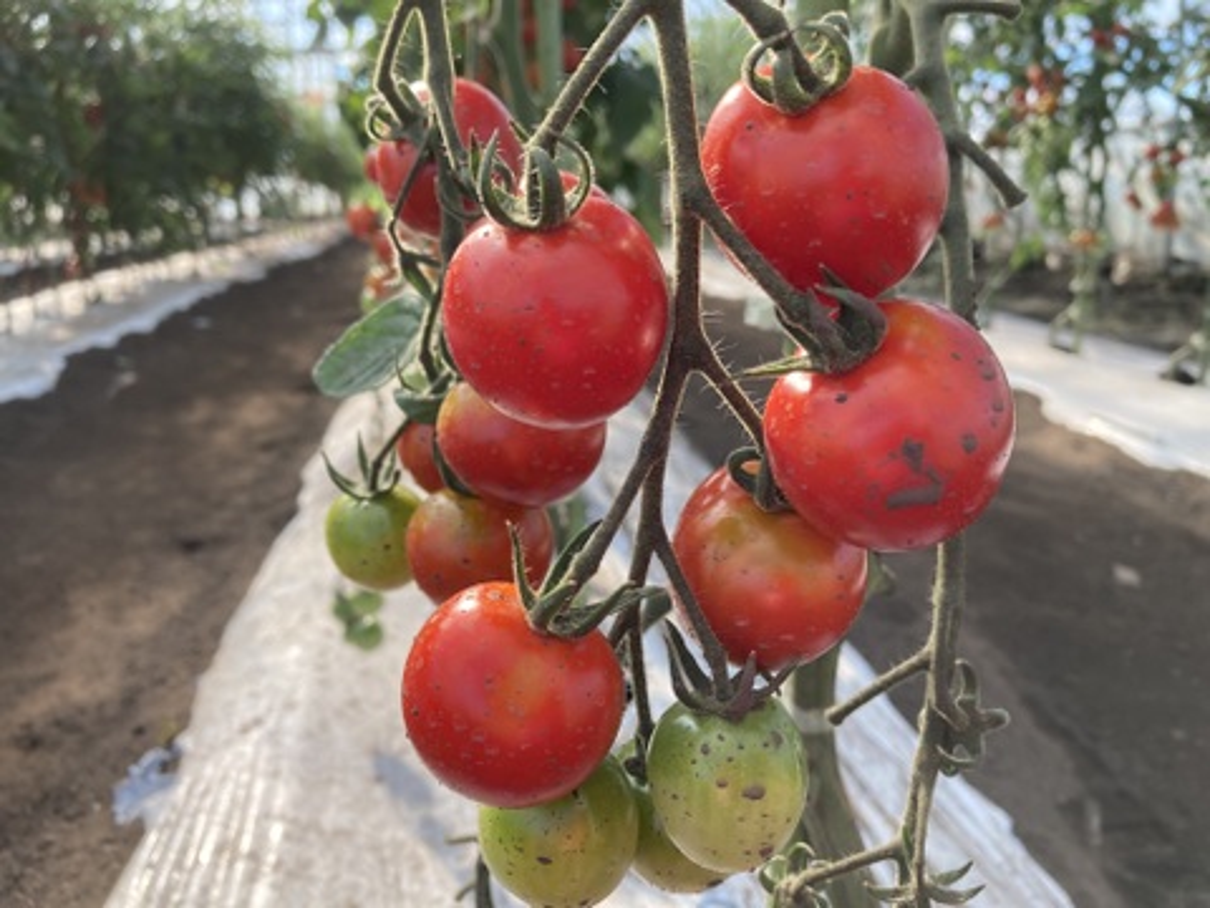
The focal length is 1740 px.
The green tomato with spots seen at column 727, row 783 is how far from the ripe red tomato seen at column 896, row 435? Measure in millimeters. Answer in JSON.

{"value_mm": 56}

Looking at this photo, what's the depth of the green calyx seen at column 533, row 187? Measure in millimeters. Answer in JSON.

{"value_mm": 221}

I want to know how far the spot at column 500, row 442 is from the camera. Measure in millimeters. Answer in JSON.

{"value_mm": 262}

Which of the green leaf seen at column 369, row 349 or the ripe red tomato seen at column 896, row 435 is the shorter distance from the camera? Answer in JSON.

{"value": "ripe red tomato"}

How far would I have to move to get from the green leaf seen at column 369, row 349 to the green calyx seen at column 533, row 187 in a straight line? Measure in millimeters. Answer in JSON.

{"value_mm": 85}

